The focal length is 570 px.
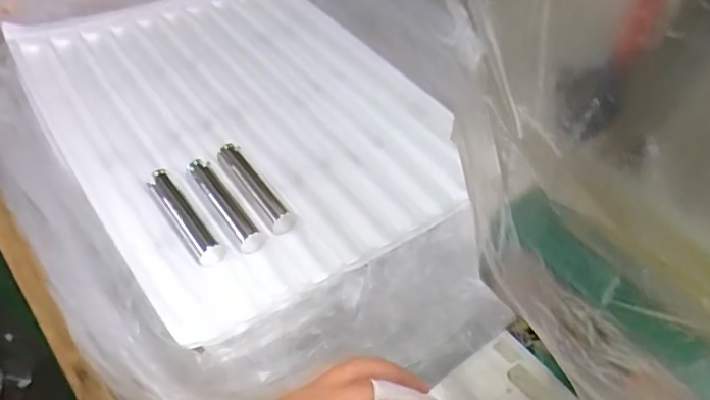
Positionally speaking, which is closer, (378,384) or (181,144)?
(378,384)

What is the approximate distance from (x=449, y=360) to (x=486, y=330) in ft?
0.108

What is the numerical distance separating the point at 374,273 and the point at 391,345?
0.161 ft

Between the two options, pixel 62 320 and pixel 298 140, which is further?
pixel 298 140

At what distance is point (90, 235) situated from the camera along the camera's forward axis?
437 millimetres

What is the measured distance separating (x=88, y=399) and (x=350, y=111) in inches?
12.36

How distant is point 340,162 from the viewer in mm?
501

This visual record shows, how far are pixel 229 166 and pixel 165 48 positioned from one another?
211 millimetres

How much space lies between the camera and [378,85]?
553 mm

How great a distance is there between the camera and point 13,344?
78.1 centimetres

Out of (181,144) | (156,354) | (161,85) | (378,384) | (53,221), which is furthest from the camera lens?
(161,85)

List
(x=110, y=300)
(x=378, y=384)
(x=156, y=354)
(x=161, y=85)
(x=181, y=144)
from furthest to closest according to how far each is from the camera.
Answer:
(x=161, y=85) → (x=181, y=144) → (x=110, y=300) → (x=156, y=354) → (x=378, y=384)

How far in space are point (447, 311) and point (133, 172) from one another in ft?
0.884

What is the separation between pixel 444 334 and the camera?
0.391 metres

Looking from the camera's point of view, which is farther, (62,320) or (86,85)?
(86,85)

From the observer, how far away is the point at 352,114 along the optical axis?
0.531 m

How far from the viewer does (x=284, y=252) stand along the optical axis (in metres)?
0.446

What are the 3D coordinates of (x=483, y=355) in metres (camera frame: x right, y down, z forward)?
(0.086, 0.105, 0.386)

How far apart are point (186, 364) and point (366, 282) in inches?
4.94

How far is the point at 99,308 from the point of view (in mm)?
404

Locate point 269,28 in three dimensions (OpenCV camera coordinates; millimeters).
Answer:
(-94, -189, 631)

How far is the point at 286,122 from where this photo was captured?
1.723 feet

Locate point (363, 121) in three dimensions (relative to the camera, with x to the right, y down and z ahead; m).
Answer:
(0.008, -0.072, 0.526)
